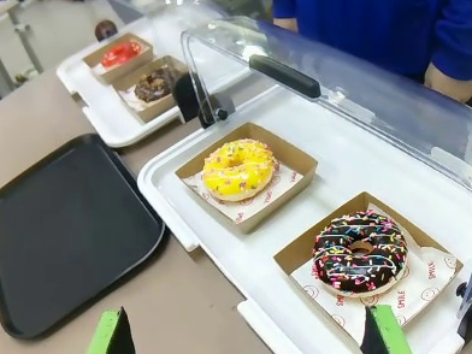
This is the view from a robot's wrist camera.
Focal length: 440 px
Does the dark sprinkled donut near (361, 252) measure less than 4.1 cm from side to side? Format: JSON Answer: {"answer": false}
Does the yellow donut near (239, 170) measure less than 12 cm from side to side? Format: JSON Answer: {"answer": true}
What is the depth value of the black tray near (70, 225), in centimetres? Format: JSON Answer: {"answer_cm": 58.8}
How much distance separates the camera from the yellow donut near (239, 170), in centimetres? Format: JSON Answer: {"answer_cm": 53.2}
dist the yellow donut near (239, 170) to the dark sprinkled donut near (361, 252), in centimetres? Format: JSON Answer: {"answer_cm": 19.0}
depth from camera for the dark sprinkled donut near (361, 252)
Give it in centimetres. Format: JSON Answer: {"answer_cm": 42.1}
